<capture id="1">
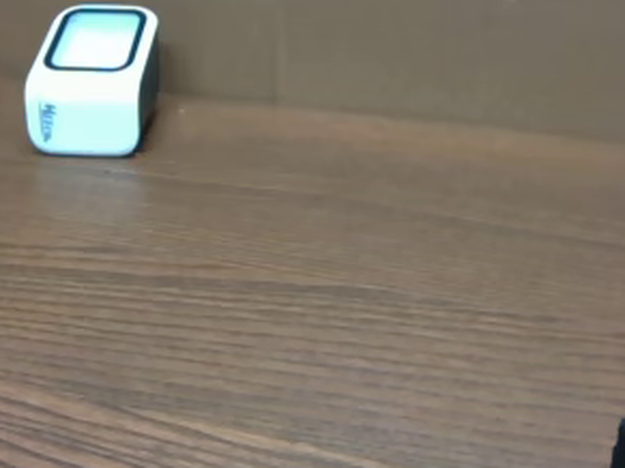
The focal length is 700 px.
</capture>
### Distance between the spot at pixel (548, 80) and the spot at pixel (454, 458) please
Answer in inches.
14.6

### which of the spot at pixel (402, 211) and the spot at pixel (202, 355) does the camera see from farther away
spot at pixel (402, 211)

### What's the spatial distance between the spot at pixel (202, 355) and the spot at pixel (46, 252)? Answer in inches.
5.5

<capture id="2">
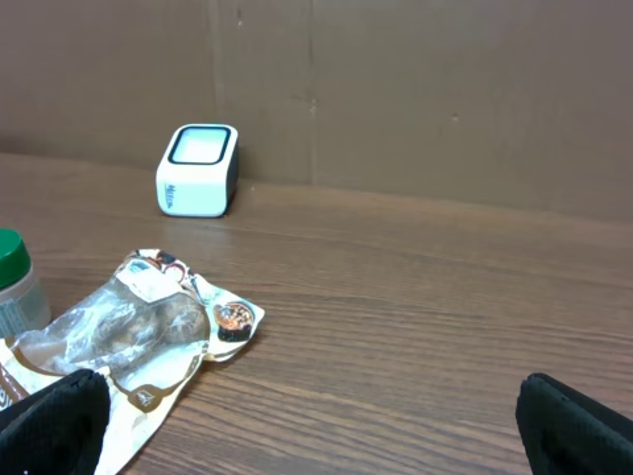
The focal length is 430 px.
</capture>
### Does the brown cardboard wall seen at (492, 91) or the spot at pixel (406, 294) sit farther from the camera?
brown cardboard wall seen at (492, 91)

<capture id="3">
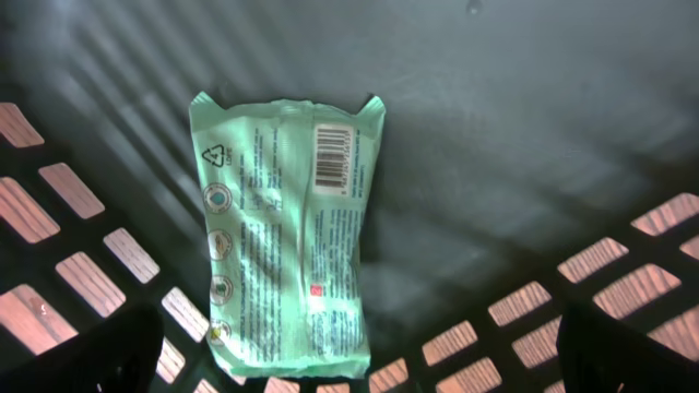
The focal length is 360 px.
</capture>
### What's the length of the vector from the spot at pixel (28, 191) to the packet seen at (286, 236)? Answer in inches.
3.8

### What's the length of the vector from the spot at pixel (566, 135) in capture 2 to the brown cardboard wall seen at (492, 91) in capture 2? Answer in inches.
4.2

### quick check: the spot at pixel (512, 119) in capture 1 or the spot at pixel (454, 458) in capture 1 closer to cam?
spot at pixel (454, 458) in capture 1

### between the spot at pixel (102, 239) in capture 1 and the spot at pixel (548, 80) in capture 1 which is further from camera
spot at pixel (548, 80) in capture 1

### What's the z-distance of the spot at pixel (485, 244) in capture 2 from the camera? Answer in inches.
19.8

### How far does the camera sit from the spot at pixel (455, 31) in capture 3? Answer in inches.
6.0

